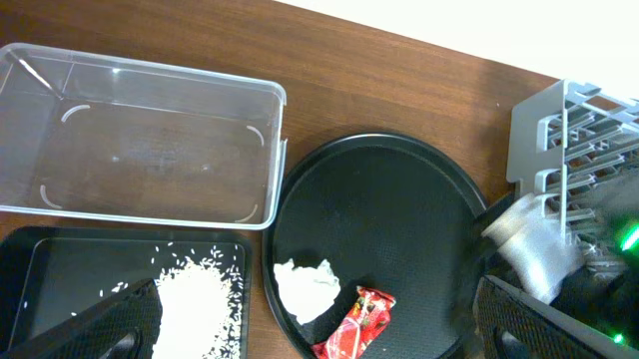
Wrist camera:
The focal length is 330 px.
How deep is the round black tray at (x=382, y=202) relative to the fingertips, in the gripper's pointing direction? The forward offset of the round black tray at (x=382, y=202) from the gripper's fingertips along the gripper's pointing direction is 36 cm.
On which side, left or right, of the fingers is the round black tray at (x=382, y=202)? Relative to my fingers, the round black tray at (x=382, y=202) is on my right.
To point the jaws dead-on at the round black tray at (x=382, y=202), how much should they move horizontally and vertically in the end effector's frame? The alignment correction needed for the round black tray at (x=382, y=202) in the tool frame is 9 cm right and 18 cm down.
